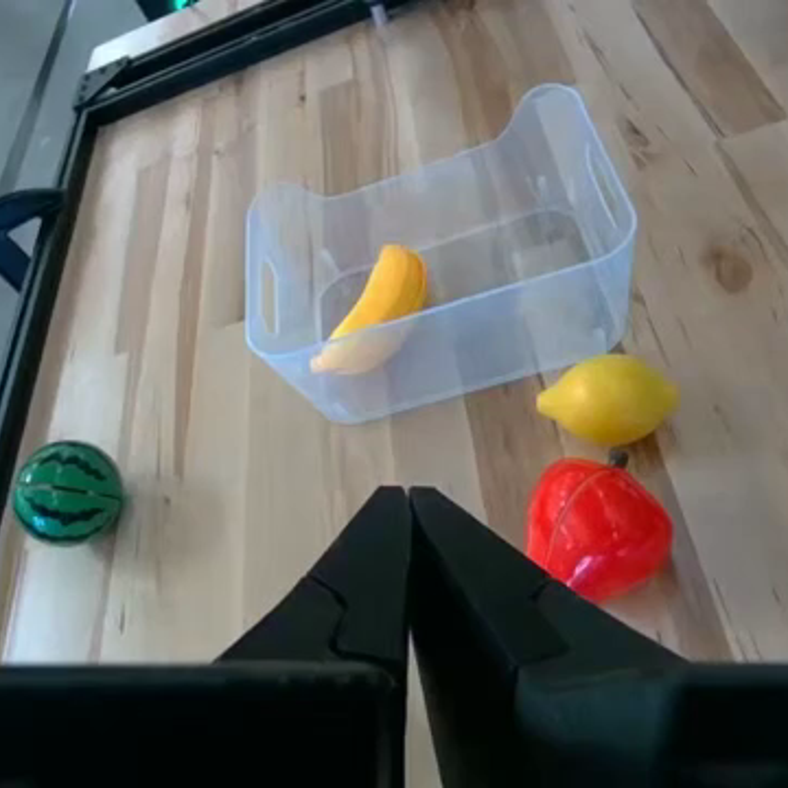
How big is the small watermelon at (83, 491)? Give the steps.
Actual span ≈ 6.0 cm
Edges: (14, 491), (123, 491)
Span in pixels = 123 - 14 = 109 px
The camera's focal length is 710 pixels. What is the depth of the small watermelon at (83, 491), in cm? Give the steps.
Depth = focal length · actual span / span in pixels = 710 · 6.0 / 109 = 39.1 cm
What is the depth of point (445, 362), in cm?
36.9
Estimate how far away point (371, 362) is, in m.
0.363
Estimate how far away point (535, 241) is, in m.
0.437
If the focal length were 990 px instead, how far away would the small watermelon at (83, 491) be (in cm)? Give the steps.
Depth = focal length · actual span / span in pixels = 990 · 6.0 / 109 = 54.5 cm
